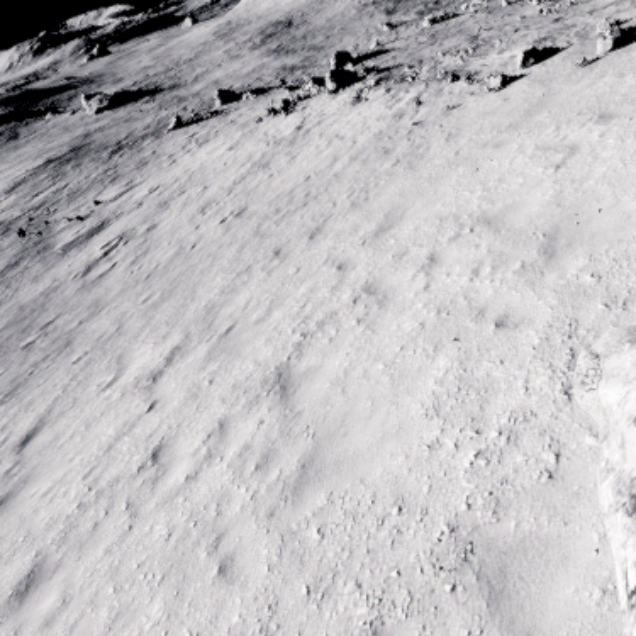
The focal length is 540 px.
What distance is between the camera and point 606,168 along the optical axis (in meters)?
7.98

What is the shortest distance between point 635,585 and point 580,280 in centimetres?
372

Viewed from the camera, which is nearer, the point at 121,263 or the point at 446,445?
the point at 446,445

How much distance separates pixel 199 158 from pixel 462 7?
3439 cm

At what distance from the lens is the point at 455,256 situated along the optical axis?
8400mm

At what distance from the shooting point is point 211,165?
24.7m

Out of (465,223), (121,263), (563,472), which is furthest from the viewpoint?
(121,263)

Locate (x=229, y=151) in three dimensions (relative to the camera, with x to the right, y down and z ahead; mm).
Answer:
(-4233, -8016, 25763)

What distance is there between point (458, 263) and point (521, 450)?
12.3 ft

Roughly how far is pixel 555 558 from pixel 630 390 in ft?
4.79

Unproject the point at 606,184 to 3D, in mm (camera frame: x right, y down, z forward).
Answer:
(4102, -1923, 7664)

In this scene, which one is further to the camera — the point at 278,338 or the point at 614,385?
the point at 278,338

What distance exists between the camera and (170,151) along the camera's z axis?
1345 inches

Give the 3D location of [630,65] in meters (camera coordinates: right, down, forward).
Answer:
(6.42, -5.23, 11.01)

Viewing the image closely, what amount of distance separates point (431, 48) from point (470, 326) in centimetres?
3139

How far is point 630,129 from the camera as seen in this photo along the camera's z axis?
334 inches

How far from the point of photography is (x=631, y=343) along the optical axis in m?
5.01

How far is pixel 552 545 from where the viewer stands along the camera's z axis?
4.25 metres

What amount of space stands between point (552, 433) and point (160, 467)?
5.38 meters

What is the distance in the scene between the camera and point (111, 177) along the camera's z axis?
3366 cm

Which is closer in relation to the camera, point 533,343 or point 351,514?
point 351,514

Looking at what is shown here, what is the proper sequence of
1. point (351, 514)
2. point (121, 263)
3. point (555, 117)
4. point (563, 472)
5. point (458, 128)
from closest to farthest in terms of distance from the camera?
1. point (563, 472)
2. point (351, 514)
3. point (555, 117)
4. point (458, 128)
5. point (121, 263)

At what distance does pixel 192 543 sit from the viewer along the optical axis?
6345 millimetres
